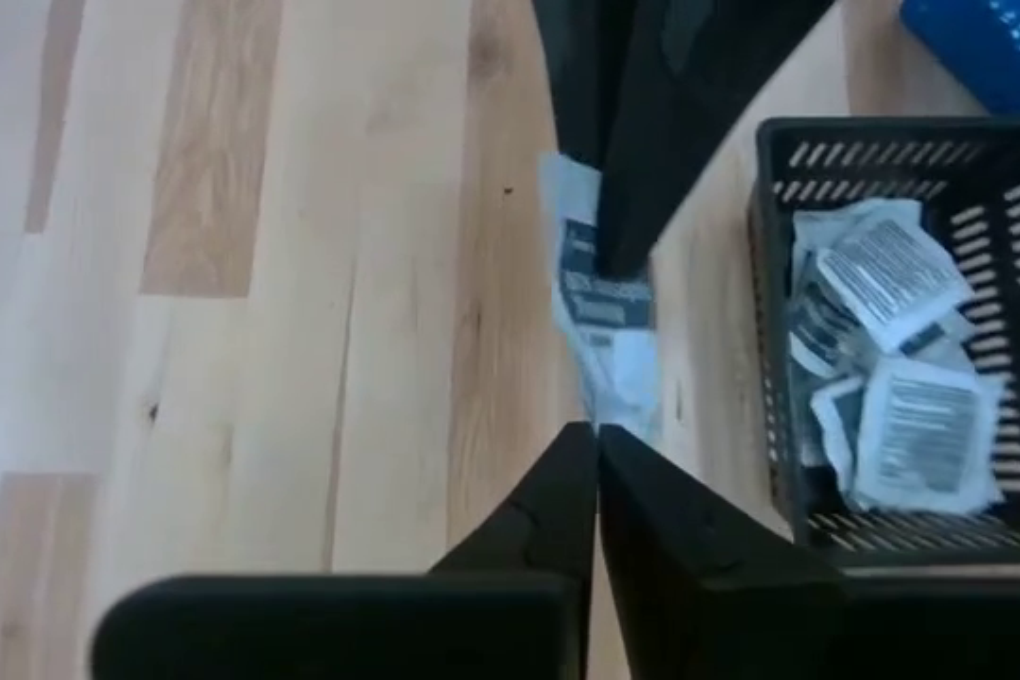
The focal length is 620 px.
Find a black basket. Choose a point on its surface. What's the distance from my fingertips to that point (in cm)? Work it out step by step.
Where the fingertips would meet: pixel (597, 447), depth: about 10.9 cm
Black basket: pixel (983, 169), depth: about 23.7 cm
Forward = object depth - fingertip depth = 23.7 - 10.9 = 12.8 cm
Right of the fingertips: about 16.3 cm
Down from the fingertips: about -8.6 cm
Total distance = sqrt(forward^2 + right^2 + down^2) = sqrt(12.8^2 + 16.3^2 + (-8.6)^2) = 22.4 cm
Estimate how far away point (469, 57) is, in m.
0.277
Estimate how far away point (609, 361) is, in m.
0.118
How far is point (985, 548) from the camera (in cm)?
19.5
